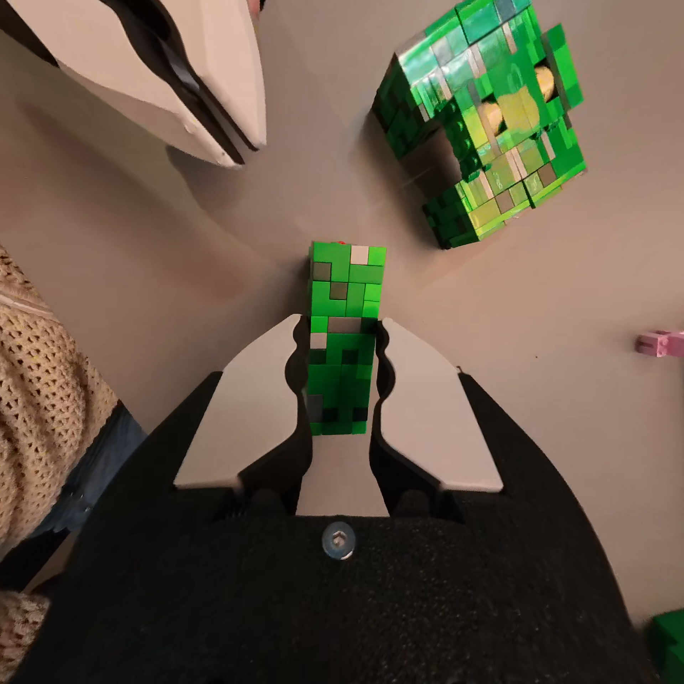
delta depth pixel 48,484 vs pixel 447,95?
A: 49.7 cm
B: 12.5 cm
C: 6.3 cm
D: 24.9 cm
B

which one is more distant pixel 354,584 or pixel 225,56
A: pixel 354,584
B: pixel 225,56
B

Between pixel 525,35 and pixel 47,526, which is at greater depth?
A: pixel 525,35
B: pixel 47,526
B

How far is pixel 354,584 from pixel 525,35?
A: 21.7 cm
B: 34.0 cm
A

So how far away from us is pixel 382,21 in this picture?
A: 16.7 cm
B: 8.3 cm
A

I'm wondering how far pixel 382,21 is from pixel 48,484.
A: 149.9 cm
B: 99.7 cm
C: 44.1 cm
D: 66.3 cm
C

